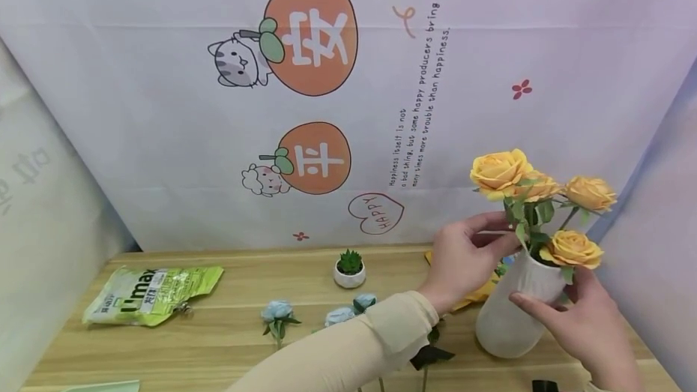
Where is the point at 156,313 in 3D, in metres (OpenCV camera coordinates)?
(-0.341, 0.232, 0.624)

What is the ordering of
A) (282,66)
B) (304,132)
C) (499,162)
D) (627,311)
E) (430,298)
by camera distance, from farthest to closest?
1. (627,311)
2. (304,132)
3. (282,66)
4. (430,298)
5. (499,162)

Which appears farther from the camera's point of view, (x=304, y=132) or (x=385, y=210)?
(x=385, y=210)

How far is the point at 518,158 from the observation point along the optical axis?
1.177ft

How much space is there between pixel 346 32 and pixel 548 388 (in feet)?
1.796

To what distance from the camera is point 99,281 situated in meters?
0.703

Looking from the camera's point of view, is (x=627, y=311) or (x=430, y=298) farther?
(x=627, y=311)

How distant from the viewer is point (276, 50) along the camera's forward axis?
0.482m

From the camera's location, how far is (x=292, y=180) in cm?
63.9

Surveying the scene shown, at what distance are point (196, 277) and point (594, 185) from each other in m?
0.664

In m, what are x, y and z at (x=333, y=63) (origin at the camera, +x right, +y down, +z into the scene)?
(-0.021, -0.204, 0.498)

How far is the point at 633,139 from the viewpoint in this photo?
1.990 ft

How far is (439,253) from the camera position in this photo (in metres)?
0.421

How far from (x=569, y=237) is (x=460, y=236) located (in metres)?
0.126

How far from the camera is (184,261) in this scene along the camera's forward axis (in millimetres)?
740

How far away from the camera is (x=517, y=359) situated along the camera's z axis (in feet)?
1.868

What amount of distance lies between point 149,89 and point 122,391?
0.495m

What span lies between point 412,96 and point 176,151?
0.392m

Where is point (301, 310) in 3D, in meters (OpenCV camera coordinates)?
(-0.088, 0.236, 0.654)

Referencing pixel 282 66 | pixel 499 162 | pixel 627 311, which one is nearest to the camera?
pixel 499 162

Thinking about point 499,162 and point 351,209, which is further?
point 351,209

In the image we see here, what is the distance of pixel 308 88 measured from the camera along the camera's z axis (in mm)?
521

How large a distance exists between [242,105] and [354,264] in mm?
369
